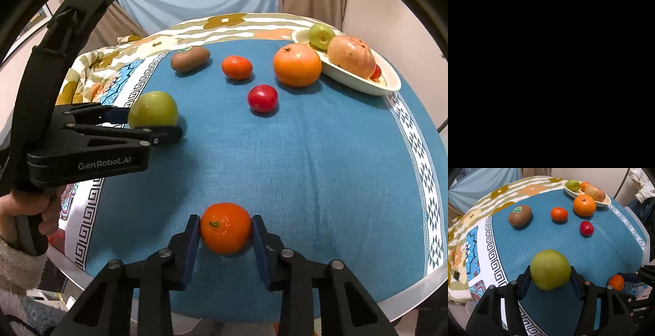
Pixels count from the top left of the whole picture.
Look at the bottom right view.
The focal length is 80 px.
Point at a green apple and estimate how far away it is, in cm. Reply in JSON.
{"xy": [550, 269], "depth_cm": 8.4}
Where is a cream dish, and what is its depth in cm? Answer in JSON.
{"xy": [602, 203], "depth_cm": 17.6}
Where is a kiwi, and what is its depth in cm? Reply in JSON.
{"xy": [519, 215], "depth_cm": 14.5}
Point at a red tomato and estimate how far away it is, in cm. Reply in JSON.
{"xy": [586, 228], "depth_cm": 14.6}
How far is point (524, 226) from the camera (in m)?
0.17
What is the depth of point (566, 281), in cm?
9.3
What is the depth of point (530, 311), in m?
0.10
